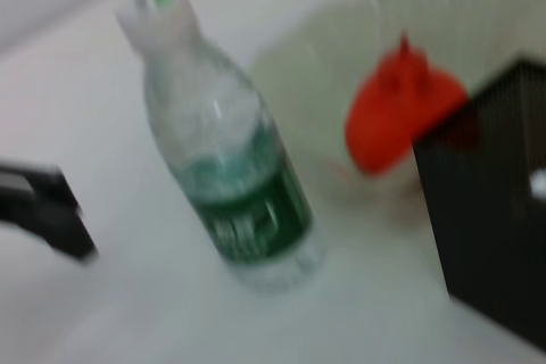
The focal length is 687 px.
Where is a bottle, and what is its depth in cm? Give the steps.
Location: (231, 177)
Edges: (165, 161), (265, 105)
Size in pixels = √((265 − 165)² + (161 − 105)²) = 115 px
Real size ≈ 5.7 cm
Depth = focal length × real size / size in pixels = 687 × 5.7 / 115 = 34.1 cm
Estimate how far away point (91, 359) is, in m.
0.411
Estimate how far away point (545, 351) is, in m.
0.325
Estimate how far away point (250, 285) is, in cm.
41.0
